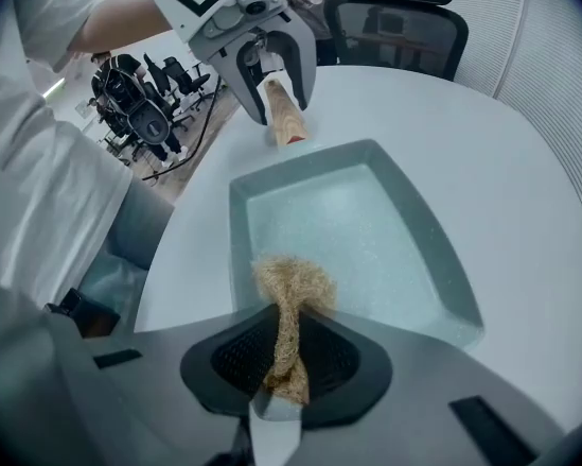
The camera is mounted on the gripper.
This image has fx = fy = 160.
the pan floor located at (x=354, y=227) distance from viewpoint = 13.6 cm
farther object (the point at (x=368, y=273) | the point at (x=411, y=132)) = the point at (x=411, y=132)
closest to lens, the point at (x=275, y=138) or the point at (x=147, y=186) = the point at (x=275, y=138)
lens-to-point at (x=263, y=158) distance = 20.4 cm
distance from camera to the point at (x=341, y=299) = 11.5 cm
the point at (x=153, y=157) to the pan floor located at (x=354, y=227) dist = 295.7 cm
